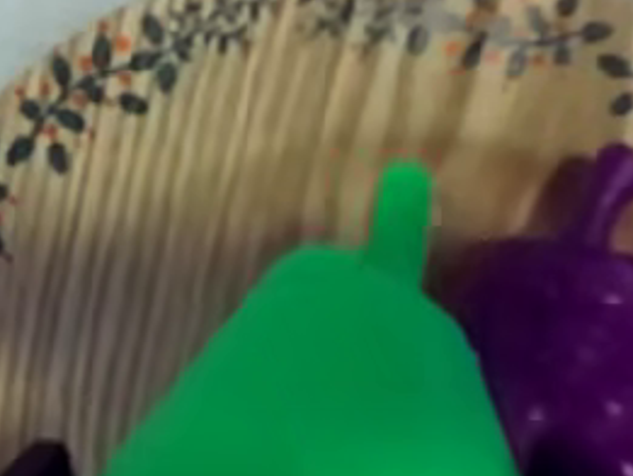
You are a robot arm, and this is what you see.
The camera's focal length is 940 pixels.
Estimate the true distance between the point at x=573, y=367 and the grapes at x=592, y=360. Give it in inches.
0.2 inches
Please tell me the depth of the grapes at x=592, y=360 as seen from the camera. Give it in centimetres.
19.7 centimetres
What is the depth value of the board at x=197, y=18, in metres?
0.238 metres
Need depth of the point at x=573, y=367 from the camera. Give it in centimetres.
19.8 centimetres
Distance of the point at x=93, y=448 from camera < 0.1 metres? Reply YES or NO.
NO
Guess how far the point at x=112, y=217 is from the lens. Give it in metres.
0.243 metres
